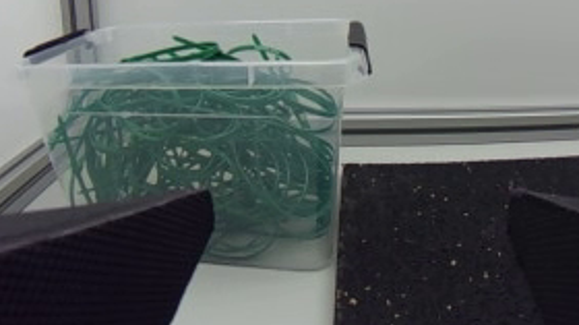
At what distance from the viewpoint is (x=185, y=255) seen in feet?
0.330

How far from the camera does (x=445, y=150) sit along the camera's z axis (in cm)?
57.2

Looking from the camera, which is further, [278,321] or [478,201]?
[478,201]

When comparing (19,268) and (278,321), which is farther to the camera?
(278,321)

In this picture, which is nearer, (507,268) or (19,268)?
(19,268)

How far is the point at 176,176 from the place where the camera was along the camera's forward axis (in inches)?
13.75

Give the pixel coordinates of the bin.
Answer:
[193, 40]

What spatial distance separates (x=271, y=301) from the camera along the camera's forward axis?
347 millimetres

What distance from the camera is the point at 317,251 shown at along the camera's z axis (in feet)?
1.213

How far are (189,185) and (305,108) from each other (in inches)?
4.39

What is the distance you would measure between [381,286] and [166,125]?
0.193m

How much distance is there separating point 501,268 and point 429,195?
0.127m

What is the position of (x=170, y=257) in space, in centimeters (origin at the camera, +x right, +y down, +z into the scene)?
(-2.5, 2.0, 9.4)

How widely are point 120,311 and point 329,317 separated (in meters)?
0.270

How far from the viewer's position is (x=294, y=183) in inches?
13.34

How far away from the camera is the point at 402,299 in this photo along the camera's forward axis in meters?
0.321

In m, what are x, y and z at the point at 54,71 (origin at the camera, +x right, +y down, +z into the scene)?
(-0.177, -0.060, 0.316)

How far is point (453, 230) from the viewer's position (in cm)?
38.8
